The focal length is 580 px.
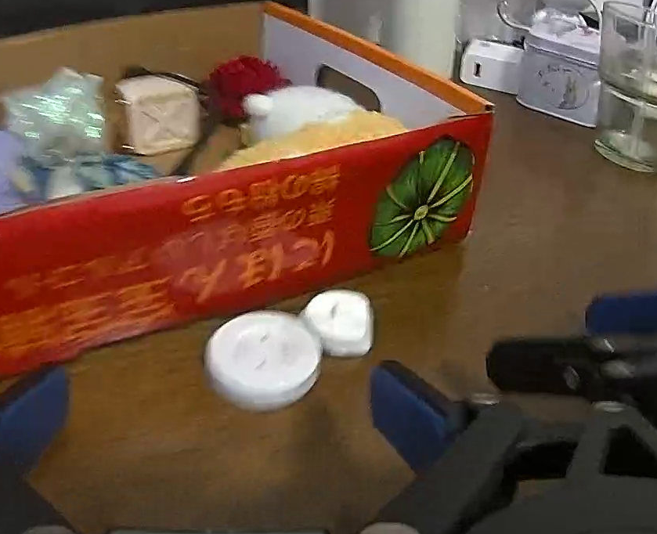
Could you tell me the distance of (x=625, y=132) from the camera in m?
0.370

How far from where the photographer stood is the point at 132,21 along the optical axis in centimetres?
34.3

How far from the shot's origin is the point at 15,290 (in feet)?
0.549

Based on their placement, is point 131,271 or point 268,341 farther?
point 268,341

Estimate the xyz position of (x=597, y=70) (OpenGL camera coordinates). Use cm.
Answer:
(21.6, 14.6, -40.6)

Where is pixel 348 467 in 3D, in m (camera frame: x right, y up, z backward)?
(0.008, -0.064, -0.181)

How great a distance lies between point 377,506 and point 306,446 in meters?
0.031

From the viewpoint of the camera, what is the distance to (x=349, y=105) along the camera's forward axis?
11.42 inches

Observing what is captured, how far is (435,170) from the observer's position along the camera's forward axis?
0.785 ft

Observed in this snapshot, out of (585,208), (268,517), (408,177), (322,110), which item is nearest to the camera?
(268,517)

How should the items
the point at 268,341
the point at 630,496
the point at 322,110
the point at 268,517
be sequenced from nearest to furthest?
the point at 630,496, the point at 268,517, the point at 268,341, the point at 322,110

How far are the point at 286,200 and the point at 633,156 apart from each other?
0.297m

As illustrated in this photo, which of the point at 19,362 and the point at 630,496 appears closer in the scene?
the point at 630,496

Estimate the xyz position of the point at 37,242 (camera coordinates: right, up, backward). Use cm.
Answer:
(-8.7, 0.7, -16.1)

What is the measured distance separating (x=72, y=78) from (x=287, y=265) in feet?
0.564

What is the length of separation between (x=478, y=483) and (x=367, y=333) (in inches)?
5.74

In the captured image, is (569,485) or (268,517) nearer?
(569,485)

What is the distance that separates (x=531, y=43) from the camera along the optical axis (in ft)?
1.400

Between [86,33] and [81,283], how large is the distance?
229mm

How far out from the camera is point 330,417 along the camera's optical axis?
7.75 inches

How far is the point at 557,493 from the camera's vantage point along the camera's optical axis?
0.232 ft

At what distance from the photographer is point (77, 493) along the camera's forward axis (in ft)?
0.524

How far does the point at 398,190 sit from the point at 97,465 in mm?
152
